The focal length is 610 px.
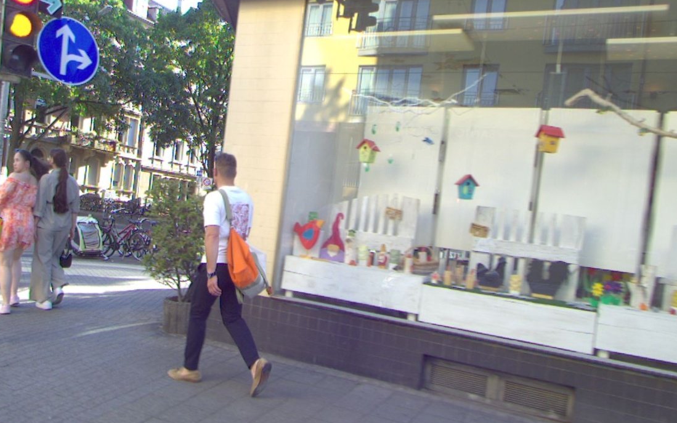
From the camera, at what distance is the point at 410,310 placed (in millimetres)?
5061

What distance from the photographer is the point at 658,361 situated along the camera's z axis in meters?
4.33

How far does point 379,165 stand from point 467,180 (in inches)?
41.5

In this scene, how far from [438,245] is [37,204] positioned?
169 inches

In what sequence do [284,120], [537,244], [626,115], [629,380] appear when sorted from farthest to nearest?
1. [284,120]
2. [537,244]
3. [626,115]
4. [629,380]

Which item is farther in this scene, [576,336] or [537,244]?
[537,244]

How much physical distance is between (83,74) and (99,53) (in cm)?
31

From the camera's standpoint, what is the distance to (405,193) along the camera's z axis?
19.2ft

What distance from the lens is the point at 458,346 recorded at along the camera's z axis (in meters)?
4.83

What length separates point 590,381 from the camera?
4414 mm

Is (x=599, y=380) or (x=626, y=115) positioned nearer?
(x=599, y=380)

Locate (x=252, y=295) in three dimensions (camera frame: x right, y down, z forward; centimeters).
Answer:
(-65, 60, 448)

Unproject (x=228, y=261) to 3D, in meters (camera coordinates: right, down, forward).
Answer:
(-0.81, 0.36, 4.44)

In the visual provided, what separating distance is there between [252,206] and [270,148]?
3.68ft

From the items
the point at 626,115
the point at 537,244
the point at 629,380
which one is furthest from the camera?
the point at 537,244

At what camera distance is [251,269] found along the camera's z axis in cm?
441

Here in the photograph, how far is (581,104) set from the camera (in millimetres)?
5024

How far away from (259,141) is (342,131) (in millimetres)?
1060

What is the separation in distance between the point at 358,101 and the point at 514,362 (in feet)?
9.97

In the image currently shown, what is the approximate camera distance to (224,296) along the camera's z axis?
4339 millimetres

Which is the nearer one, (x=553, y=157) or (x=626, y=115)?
(x=626, y=115)

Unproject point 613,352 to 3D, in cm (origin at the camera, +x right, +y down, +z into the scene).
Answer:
(195, 97, 445)

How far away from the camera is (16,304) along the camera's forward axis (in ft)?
21.0
